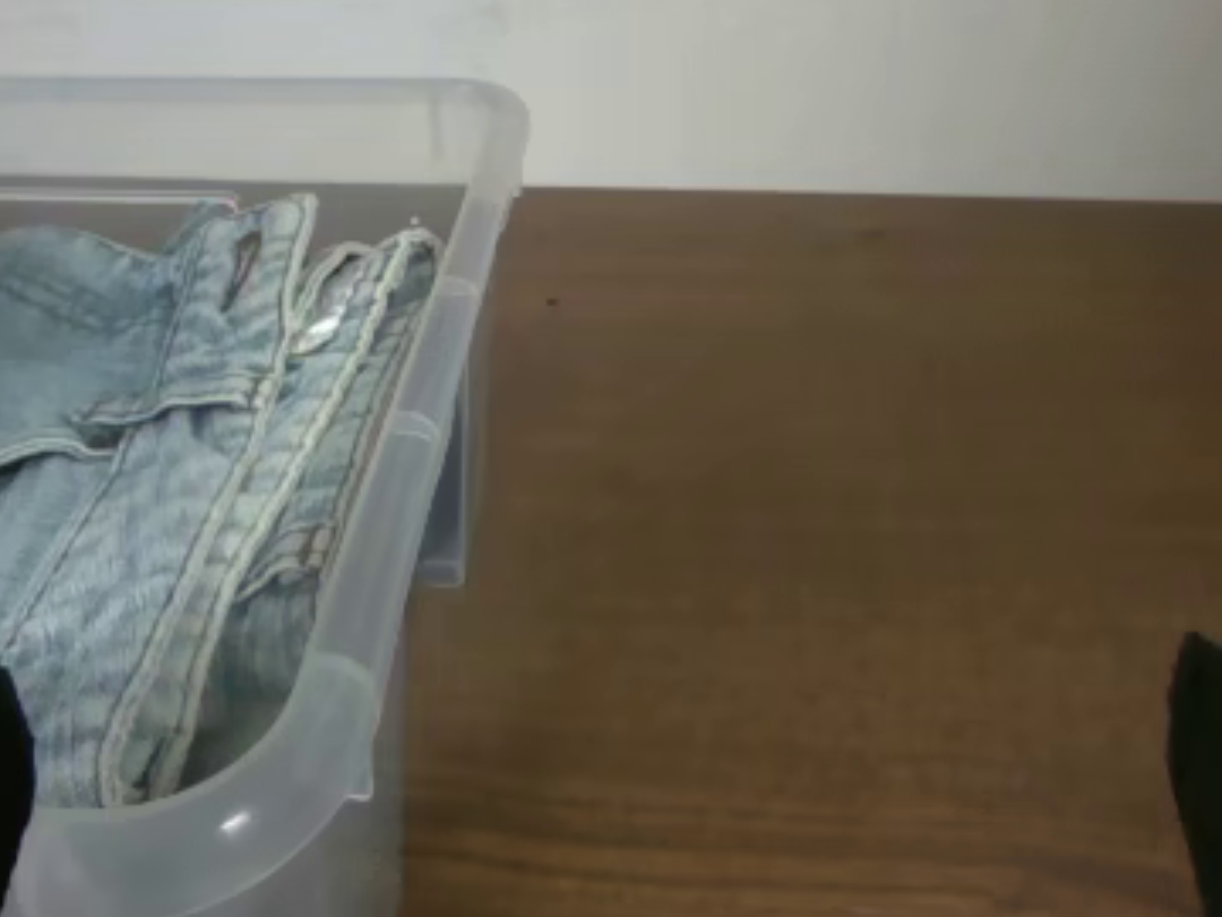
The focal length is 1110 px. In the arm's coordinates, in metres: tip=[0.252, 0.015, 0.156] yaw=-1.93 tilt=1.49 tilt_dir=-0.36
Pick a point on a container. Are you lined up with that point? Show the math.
Container: pixel (269, 847)
Spot straight below the gripper: below the picture
Gap right in the picture ≈ -0.032 m
Gap up in the picture ≈ 0.015 m
Picture right, in the arm's axes = (cos(yaw), sin(yaw)) = (cos(-1.93), sin(-1.93)) = (-0.352, -0.936)
Picture up, in the arm's axes = (-sin(yaw), cos(yaw)) = (0.936, -0.352)
Move = gap right × picture right + gap up × picture up = -0.032 × (-0.352, -0.936) + 0.015 × (0.936, -0.352) = (0.025, 0.025) m
Target = tip + move = (0.252, 0.015) + (0.025, 0.025) = (0.277, 0.040) m
Distance to move = √(0.025² + 0.025²) = 0.035 m
Lined up (within 0.02 m)? 0.035 ≥ 0.02, so no
